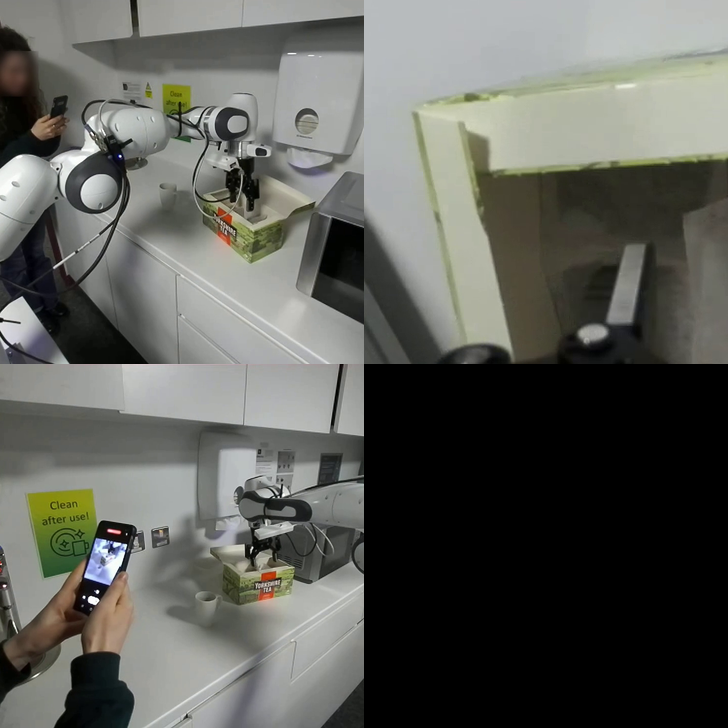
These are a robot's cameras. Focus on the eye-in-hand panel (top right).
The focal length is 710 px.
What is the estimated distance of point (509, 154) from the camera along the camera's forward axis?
0.625ft

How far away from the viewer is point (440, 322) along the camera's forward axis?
37.0cm

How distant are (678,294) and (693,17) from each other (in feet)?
0.359

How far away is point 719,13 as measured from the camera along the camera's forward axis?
0.891 feet

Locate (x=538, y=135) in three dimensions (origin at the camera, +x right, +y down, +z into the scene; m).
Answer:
(-0.001, -0.012, 0.185)

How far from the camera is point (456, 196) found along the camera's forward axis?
0.203 m

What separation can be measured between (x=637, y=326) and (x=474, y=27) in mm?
213

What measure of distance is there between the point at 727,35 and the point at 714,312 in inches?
4.44

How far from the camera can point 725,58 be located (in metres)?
0.228

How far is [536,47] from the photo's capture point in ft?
1.005

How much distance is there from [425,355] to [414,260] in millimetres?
52

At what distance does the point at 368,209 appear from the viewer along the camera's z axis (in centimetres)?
36.4

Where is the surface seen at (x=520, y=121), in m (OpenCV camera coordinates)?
(-0.006, -0.015, 0.186)

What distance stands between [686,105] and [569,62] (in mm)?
142

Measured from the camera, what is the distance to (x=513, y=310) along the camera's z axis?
219mm

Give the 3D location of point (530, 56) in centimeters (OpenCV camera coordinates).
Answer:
(-0.6, -5.3, 30.8)

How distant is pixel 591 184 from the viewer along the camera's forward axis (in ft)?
0.887
